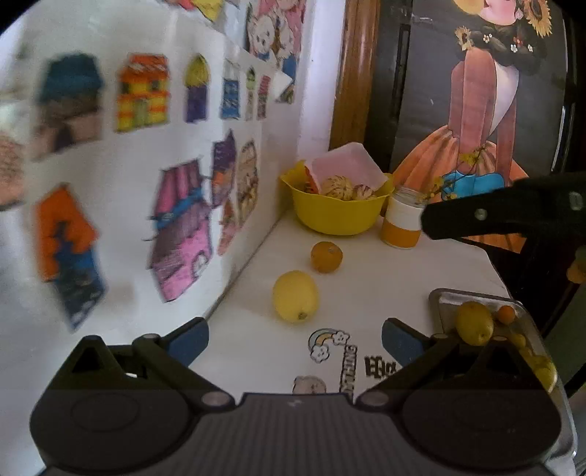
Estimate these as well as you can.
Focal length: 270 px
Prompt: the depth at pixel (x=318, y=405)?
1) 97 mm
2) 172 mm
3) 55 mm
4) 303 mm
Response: 3

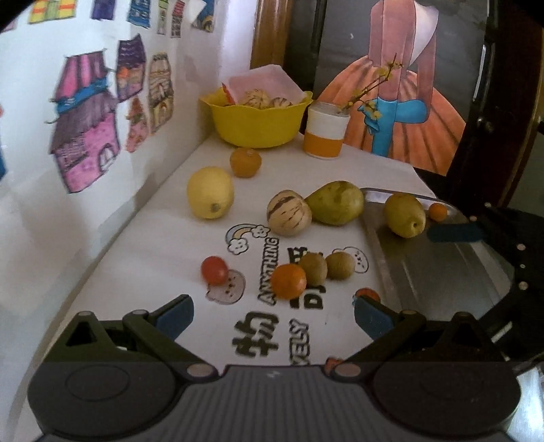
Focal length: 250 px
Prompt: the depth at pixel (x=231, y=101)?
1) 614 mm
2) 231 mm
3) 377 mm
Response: 3

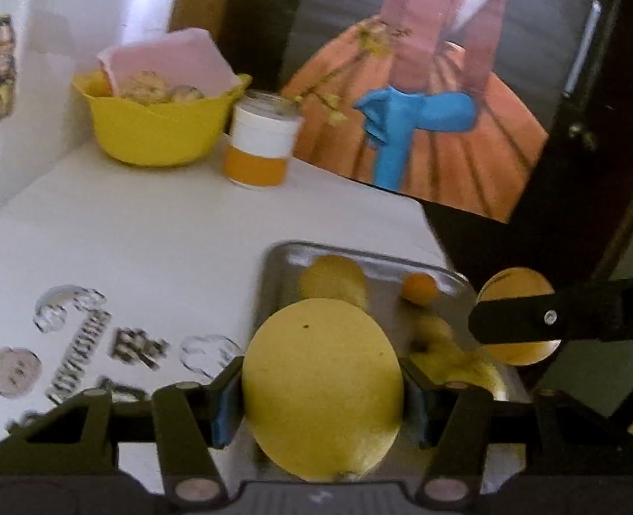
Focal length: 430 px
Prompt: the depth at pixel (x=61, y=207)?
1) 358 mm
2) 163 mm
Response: 1

